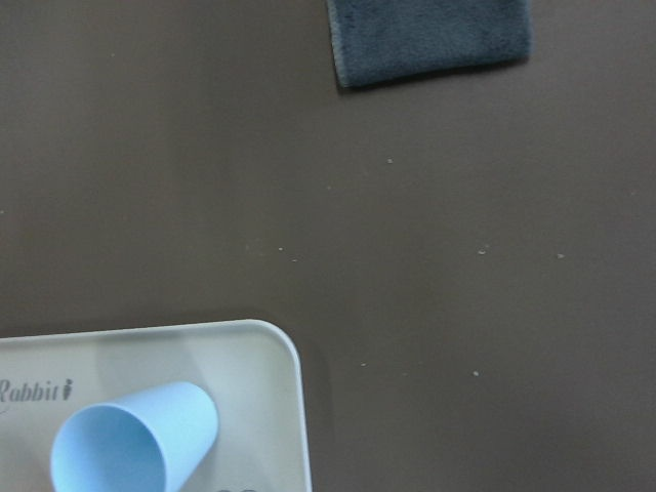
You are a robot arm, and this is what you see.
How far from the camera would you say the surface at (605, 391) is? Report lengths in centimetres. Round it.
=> Along the camera's viewing axis, the surface at (605, 391) is 29 cm out.
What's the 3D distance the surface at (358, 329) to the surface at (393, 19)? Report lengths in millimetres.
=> The distance separating the surface at (358, 329) and the surface at (393, 19) is roughly 204 mm.
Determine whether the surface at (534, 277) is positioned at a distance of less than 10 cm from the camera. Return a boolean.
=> False
